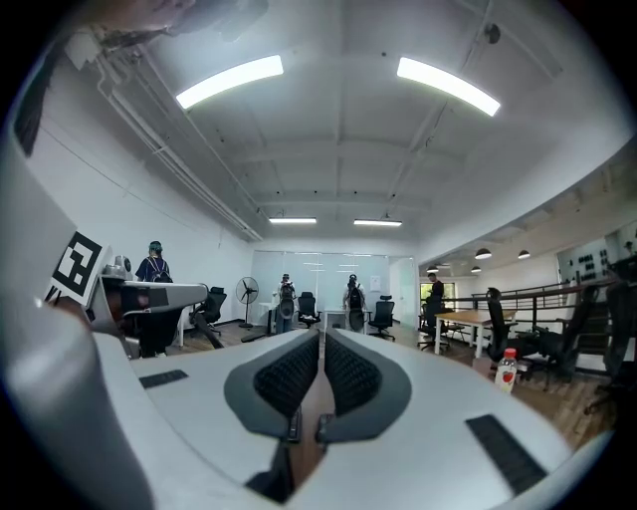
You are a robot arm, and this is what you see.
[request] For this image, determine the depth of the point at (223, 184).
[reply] 328 centimetres
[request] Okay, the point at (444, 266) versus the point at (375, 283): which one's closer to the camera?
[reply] The point at (375, 283)
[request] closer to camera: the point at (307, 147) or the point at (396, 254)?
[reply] The point at (307, 147)
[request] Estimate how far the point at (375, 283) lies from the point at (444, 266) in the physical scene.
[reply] 345 centimetres
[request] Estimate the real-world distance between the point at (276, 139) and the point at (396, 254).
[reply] 446 centimetres
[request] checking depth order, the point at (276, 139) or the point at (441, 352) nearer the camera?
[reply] The point at (441, 352)
